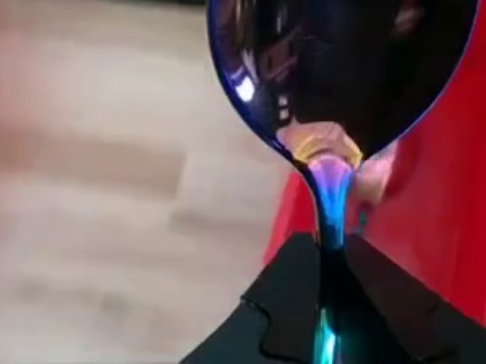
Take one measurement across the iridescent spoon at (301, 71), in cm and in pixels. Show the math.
True size ≈ 4.8 cm
Edges: (217, 71), (452, 71)
Apparent size = 452 - 217 = 235 px
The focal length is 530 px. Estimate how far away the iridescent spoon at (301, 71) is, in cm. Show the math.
Distance from the camera = focal length * true size / apparent size = 530 * 4.8 / 235 = 10.8 cm
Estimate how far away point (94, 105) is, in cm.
32.3
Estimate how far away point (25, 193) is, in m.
0.305
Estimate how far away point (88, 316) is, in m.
0.279
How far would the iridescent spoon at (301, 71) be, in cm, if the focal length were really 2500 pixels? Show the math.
Distance from the camera = focal length * true size / apparent size = 2500 * 4.8 / 235 = 51.1 cm
